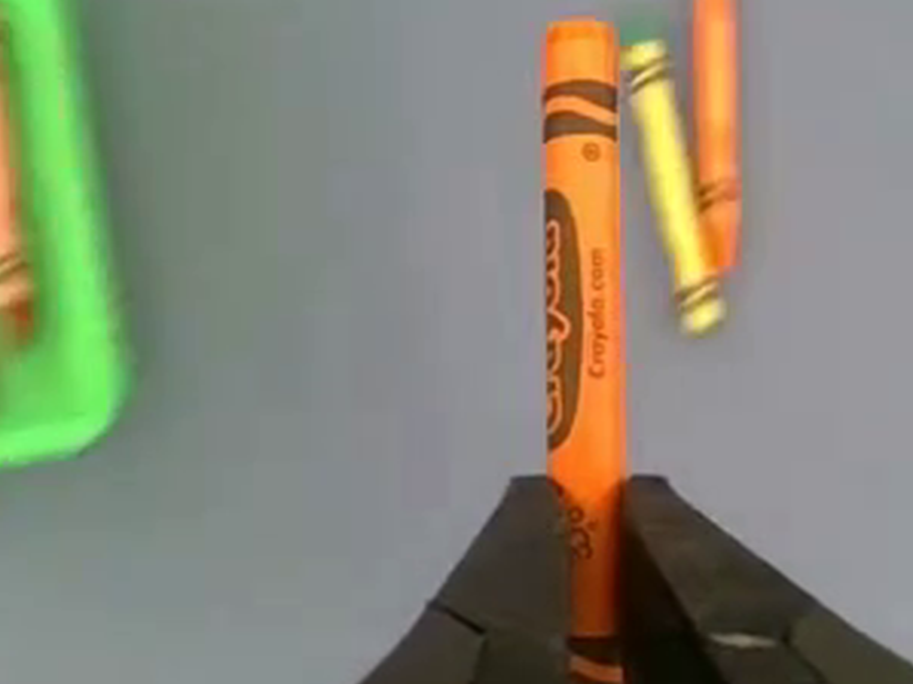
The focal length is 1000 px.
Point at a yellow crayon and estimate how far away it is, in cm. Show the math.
Location: (651, 83)
Opposite edges: (636, 29), (704, 330)
Apparent size = √((704 − 636)² + (330 − 29)²) = 309 px
True size ≈ 8.4 cm
Depth = focal length × true size / apparent size = 1000 × 8.4 / 309 = 27.2 cm
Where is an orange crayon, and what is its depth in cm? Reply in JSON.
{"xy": [581, 53], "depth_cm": 10.9}
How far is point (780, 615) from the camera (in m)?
0.073
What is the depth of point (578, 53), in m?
0.109
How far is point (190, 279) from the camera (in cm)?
26.1
